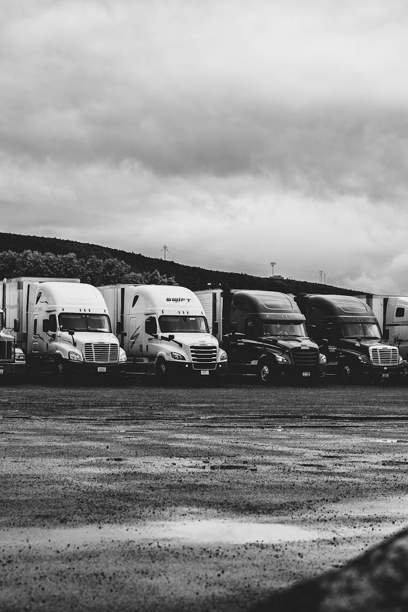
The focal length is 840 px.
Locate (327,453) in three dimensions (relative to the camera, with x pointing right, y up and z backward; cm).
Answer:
(153, -184, -1048)

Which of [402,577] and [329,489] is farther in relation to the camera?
[329,489]

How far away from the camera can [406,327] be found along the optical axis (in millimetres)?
37375

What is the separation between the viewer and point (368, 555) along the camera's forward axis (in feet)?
6.96

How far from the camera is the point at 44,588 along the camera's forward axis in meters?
4.32

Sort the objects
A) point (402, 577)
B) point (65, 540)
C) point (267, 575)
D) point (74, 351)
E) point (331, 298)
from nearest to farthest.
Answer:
point (402, 577) → point (267, 575) → point (65, 540) → point (74, 351) → point (331, 298)

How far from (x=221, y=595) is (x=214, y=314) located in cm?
3040

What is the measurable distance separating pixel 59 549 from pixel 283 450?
5943mm

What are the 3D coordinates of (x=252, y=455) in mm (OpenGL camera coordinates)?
(581, -1803, -10156)

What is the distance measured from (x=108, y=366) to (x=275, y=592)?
88.9 ft

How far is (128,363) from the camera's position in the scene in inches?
1305

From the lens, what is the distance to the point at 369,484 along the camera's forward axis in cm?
802

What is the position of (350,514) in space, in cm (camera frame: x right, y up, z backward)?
(113, -161, -650)

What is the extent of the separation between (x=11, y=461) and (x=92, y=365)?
21532 mm

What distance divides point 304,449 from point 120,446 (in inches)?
93.6

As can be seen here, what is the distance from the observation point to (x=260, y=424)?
586 inches

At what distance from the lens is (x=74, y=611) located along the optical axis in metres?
3.92

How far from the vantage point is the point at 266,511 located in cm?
658

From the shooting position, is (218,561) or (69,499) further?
(69,499)

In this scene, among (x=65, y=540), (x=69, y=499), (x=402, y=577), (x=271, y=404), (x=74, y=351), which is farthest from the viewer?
(x=74, y=351)

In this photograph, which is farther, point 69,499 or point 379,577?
point 69,499

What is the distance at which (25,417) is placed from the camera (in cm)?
1562

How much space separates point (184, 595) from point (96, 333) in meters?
27.8
